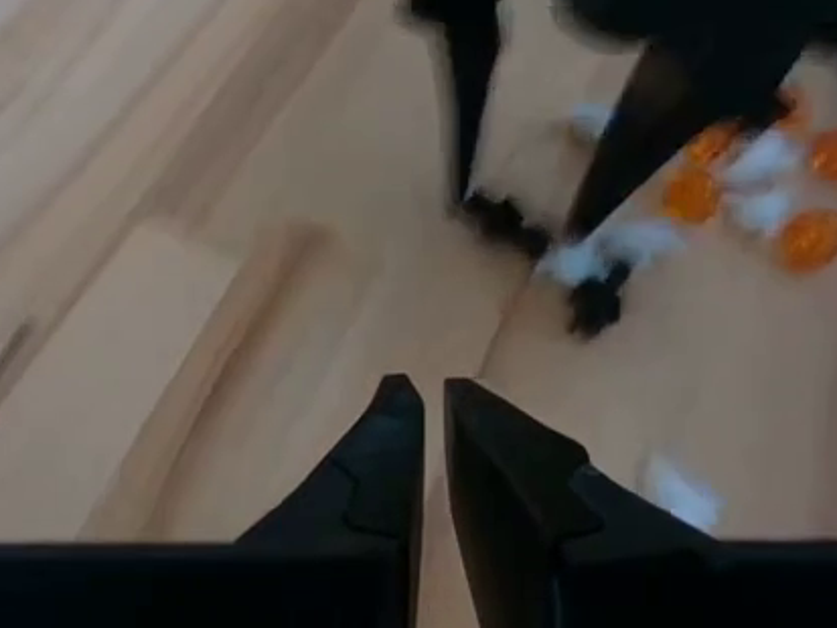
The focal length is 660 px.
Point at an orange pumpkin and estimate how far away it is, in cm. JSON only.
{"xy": [809, 242], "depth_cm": 25.9}
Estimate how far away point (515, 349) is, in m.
0.24
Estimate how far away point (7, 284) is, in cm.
22.5
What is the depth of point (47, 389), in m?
0.21
